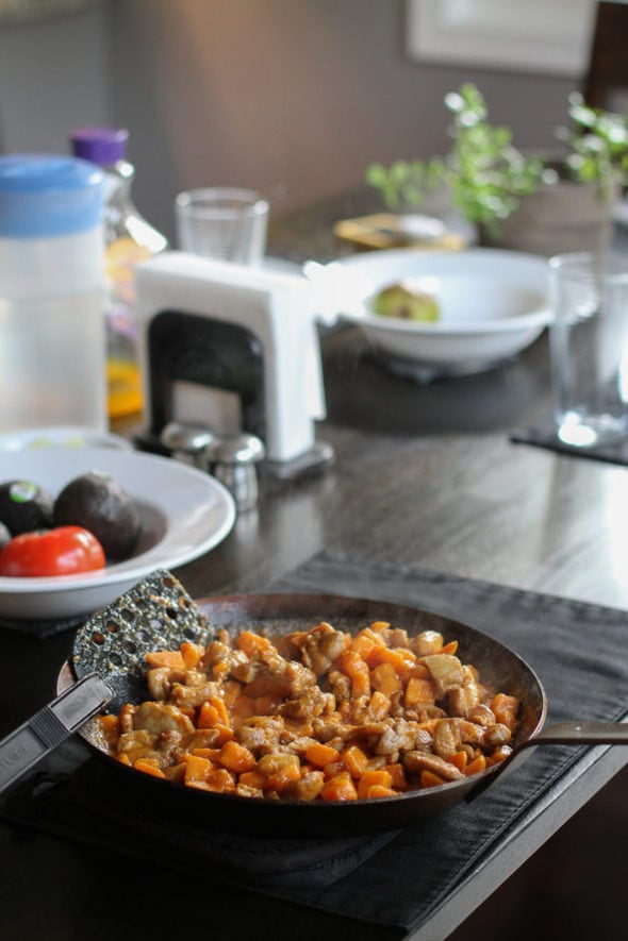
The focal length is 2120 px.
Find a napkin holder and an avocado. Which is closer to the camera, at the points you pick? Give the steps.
Napkin holder: pixel (232, 355), depth ≈ 167.4 cm
Avocado: pixel (100, 513), depth ≈ 150.2 cm
Compare the depths: 150.2 < 167.4
Closer: avocado
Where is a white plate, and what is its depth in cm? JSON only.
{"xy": [463, 298], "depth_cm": 198.9}
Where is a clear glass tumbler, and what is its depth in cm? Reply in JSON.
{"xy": [222, 223], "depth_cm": 193.3}
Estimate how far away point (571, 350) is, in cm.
173.0
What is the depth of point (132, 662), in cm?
130.7
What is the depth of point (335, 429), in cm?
178.9
